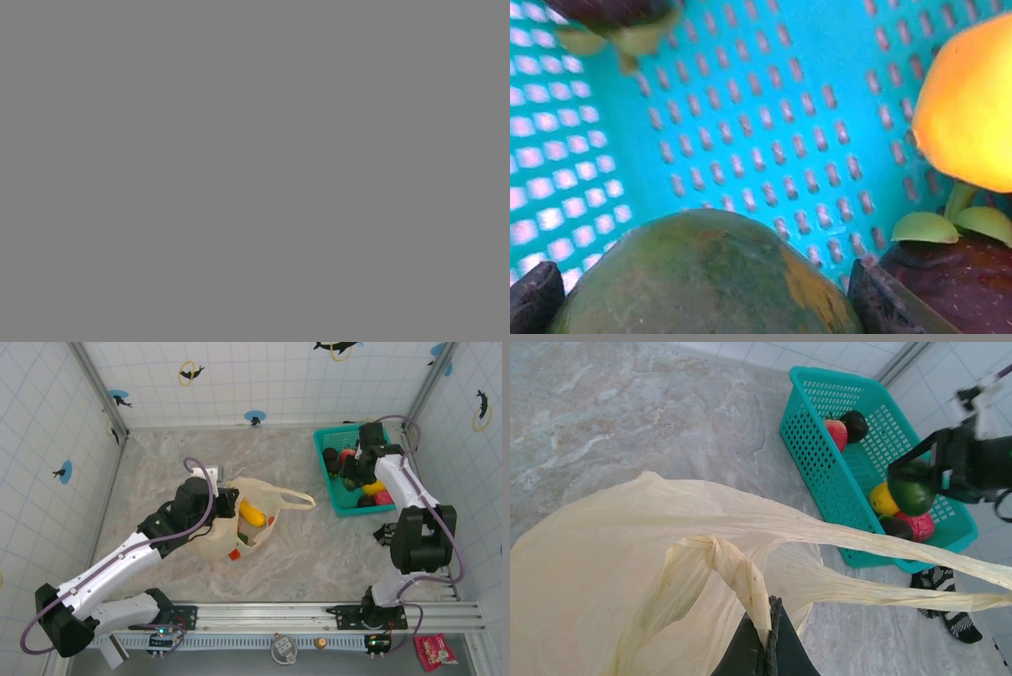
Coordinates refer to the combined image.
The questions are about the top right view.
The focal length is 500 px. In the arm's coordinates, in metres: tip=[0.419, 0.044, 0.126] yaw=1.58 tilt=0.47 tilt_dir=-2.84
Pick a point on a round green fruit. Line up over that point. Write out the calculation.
Round green fruit: pixel (709, 323)
Going straight down, the gripper lands at: (705, 288)
Error right in the picture ~ 0.004 m
Error up in the picture ~ 0.004 m
Picture right, in the arm's axes = (cos(yaw), sin(yaw)) = (cos(1.58), sin(1.58)) = (-0.009, 1.000)
Picture up, in the arm's axes = (-sin(yaw), cos(yaw)) = (-1.000, -0.009)
Move = error right * picture right + error up * picture up = 0.004 * (-0.009, 1.000) + 0.004 * (-1.000, -0.009) = (-0.004, 0.004) m
Goal = tip + move = (0.419, 0.044) + (-0.004, 0.004) = (0.415, 0.048) m
Length of the move = sqrt((-0.004)**2 + 0.004**2) = 0.006 m
Already lined up (within 0.02 m)? 0.006 < 0.02, so yes
